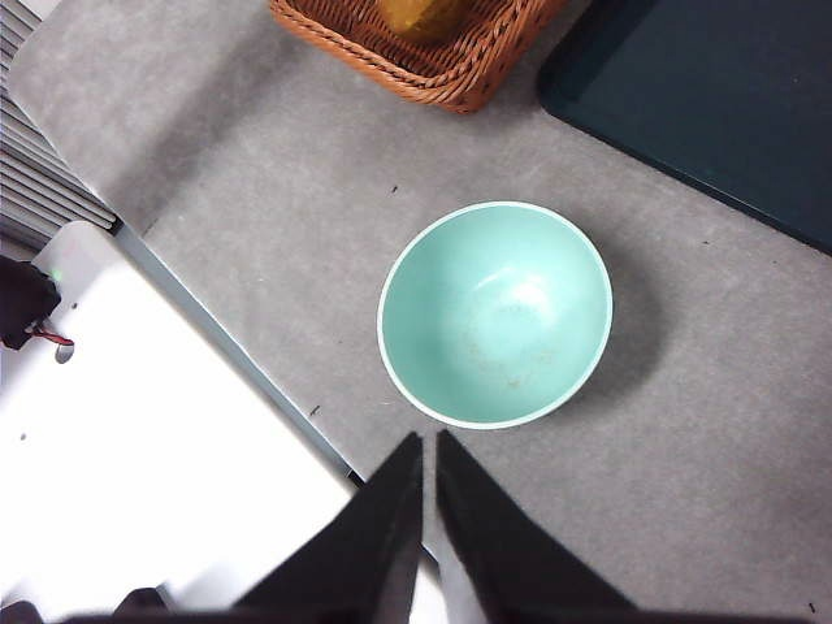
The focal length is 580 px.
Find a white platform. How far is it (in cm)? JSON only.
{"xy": [143, 430], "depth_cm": 40.7}
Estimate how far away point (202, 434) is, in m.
0.39
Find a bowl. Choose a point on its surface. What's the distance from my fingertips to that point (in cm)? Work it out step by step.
Where the fingertips would meet: pixel (430, 451), depth ≈ 12.3 cm
Bowl: pixel (497, 313), depth ≈ 34.3 cm
Forward = object depth − fingertip depth = 34.3 − 12.3 = 22.0 cm
Right of the fingertips ≈ 4.1 cm
Down from the fingertips ≈ -2.8 cm
Straight-line distance = √(forward² + right² + down²) = √(22.0² + 4.1² + (-2.8)²) = 22.6 cm
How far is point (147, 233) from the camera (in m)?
0.47
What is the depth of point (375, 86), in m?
0.44
